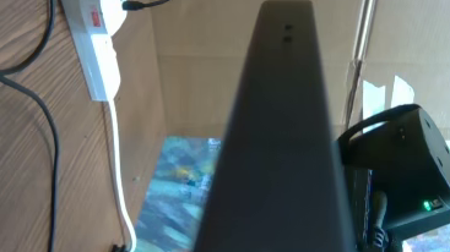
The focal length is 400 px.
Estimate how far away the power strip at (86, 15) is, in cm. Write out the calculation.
Actual size ≈ 6.4 cm
Opposite edges: (67, 21), (121, 5)
Size in the image = √((121 - 67)² + (21 - 5)²) = 56 px
Depth = focal length · actual size / size in the image = 400 · 6.4 / 56 = 45.7 cm
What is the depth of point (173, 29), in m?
0.83
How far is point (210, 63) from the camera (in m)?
0.88
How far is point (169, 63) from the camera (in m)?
0.88
